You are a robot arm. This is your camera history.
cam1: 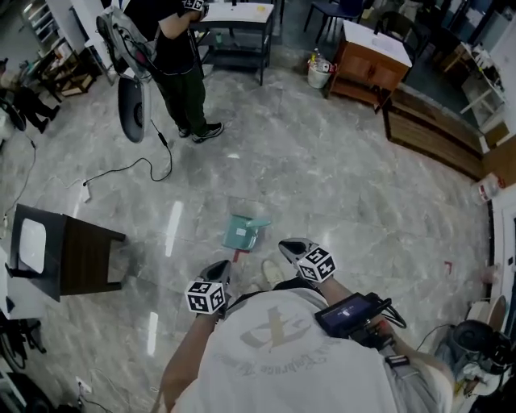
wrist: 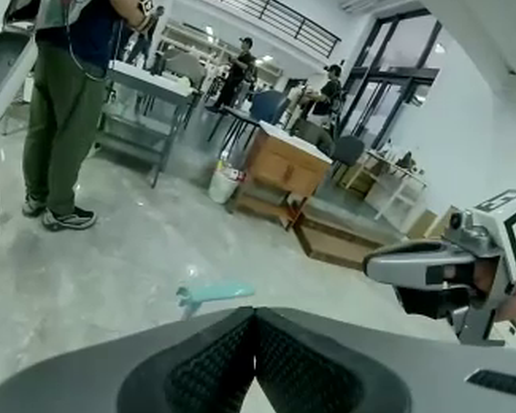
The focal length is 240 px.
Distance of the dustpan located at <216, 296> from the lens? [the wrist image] around 1.0 feet
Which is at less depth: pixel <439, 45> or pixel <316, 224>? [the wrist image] pixel <316, 224>
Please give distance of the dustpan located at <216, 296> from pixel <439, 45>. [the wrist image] around 19.4 feet
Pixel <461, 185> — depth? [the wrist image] around 8.6 feet
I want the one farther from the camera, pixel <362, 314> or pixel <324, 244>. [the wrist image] pixel <324, 244>
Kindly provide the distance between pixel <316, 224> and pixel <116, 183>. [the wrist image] around 5.8 feet
